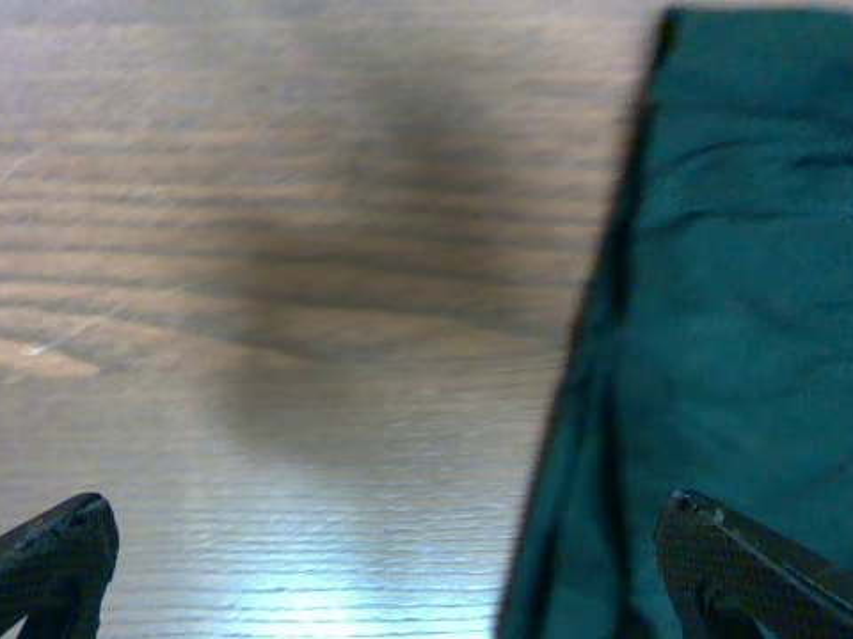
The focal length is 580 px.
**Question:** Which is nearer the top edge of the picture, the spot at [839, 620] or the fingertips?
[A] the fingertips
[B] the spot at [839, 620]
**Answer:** [A] the fingertips

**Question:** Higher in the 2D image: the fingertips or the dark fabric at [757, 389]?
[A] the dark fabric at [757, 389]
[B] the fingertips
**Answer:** [A] the dark fabric at [757, 389]

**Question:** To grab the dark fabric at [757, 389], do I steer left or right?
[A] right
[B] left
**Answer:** [A] right

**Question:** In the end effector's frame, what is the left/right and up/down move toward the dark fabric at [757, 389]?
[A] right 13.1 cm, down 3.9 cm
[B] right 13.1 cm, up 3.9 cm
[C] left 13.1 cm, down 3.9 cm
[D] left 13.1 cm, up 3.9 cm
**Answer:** [A] right 13.1 cm, down 3.9 cm

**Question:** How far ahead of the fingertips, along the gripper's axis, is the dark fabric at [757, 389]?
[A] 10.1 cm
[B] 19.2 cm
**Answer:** [A] 10.1 cm

